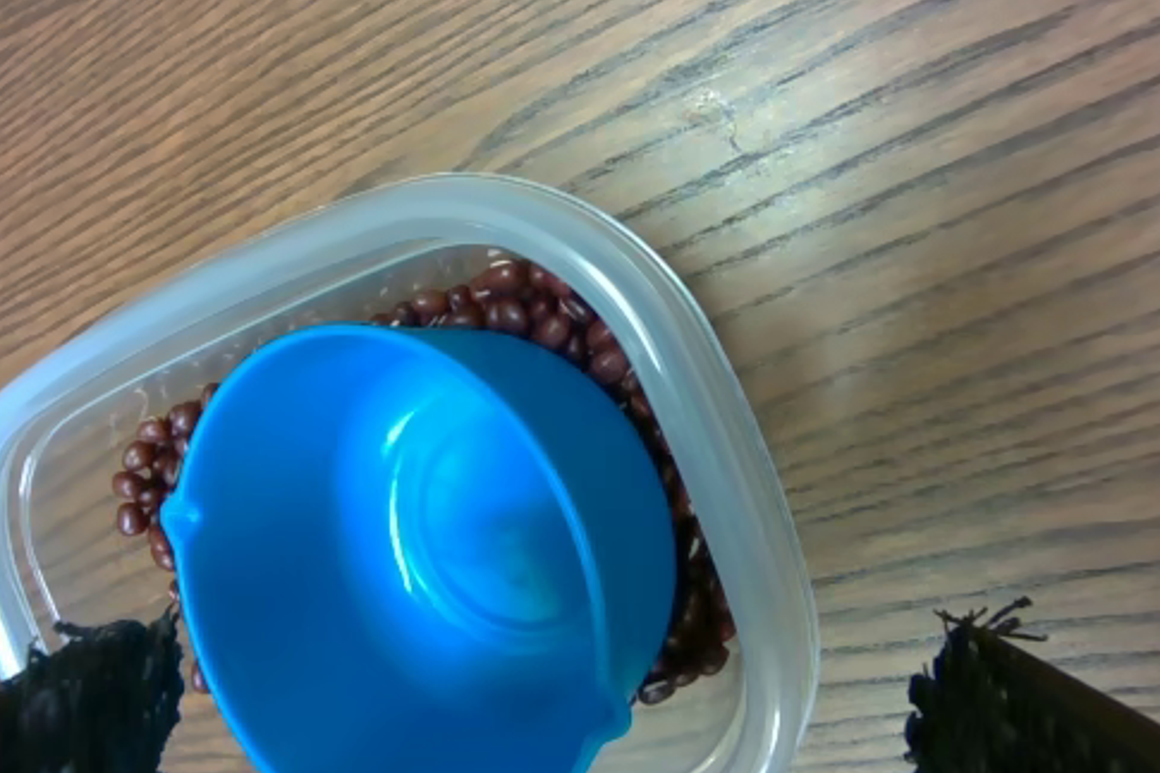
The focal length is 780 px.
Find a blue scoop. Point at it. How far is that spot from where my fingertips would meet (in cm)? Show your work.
Where the fingertips would meet: at (558, 665), depth ≈ 9.5 cm
Blue scoop: at (414, 513), depth ≈ 16.8 cm
Ahead = object depth − fingertip depth = 16.8 − 9.5 = 7.3 cm
Right of the fingertips ≈ -3.1 cm
Down from the fingertips ≈ -0.6 cm
Straight-line distance = √(ahead² + right² + down²) = √(7.3² + (-3.1)² + (-0.6)²) = 8.0 cm
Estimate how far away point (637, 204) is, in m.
0.174
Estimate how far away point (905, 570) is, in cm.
16.9
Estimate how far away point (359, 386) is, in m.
0.156
